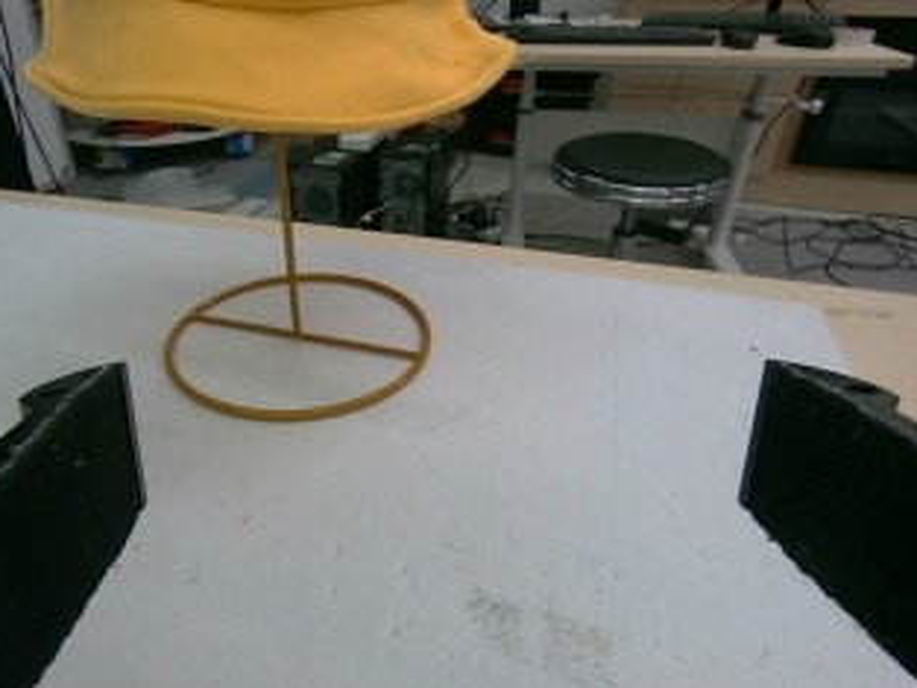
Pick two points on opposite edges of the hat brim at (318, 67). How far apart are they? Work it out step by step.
Real size ≈ 19.7 cm
Opposite edges: (27, 67), (511, 67)
Apparent size = 511 - 27 = 484 px
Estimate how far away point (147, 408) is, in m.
0.333
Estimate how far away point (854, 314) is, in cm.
43.9
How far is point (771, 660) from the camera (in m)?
0.213
